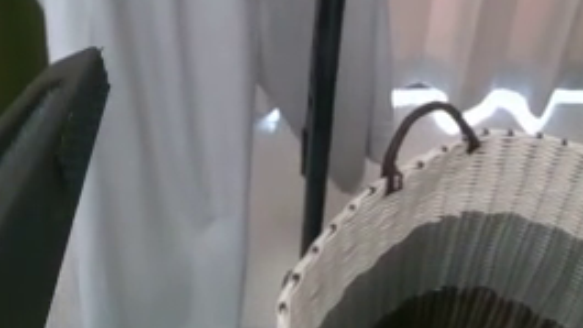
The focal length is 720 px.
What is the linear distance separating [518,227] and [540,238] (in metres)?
0.036

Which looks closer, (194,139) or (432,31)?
(194,139)

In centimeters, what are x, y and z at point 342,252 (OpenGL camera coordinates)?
(5.7, -9.6, -80.5)

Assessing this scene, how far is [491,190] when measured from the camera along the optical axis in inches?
37.53

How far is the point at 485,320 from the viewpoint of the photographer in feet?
3.535

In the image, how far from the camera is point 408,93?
1685 millimetres

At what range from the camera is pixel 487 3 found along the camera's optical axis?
1508 mm

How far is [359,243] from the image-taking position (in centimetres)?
83.7

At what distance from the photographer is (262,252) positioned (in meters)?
1.324

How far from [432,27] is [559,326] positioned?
77.8 cm

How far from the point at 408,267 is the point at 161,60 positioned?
539mm

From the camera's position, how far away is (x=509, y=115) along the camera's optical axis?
5.476 ft

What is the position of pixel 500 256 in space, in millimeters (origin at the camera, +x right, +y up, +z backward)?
(304, -133, -1036)

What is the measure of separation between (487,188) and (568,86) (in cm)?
94.8

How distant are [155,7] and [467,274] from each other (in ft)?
2.250

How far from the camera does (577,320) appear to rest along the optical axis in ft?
3.402

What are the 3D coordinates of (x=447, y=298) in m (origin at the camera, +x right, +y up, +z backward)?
(0.234, -0.198, -1.075)

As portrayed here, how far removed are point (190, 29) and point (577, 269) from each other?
0.683 metres

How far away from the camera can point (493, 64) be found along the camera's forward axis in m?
1.661
